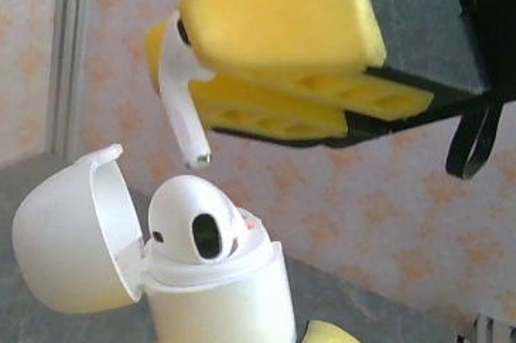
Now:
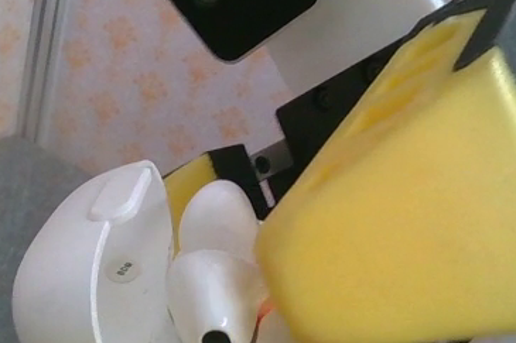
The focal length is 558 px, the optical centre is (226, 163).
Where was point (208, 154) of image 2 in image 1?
moved
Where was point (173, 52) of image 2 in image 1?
hidden
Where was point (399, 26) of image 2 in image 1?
out of view
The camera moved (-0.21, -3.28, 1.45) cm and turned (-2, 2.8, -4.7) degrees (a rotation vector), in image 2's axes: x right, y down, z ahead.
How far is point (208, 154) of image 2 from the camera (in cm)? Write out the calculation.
Same point in image 1: it moved, so can't triangulate
Estimated depth ≈ 14.7 cm
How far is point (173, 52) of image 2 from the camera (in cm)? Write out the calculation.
Same point in image 1: hidden, so can't triangulate
Estimated depth ≈ 81.9 cm
